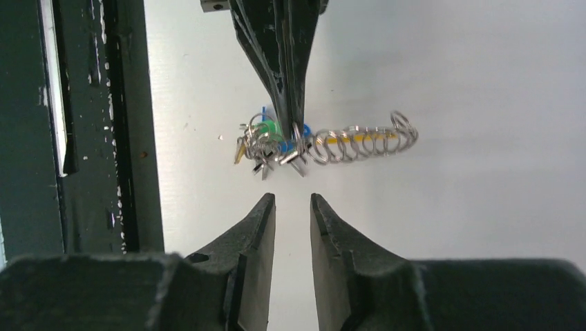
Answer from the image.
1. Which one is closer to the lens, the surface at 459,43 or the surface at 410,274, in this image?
The surface at 410,274.
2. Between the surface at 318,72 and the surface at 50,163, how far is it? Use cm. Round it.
30 cm.
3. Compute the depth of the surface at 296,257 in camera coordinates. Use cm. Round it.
35 cm.
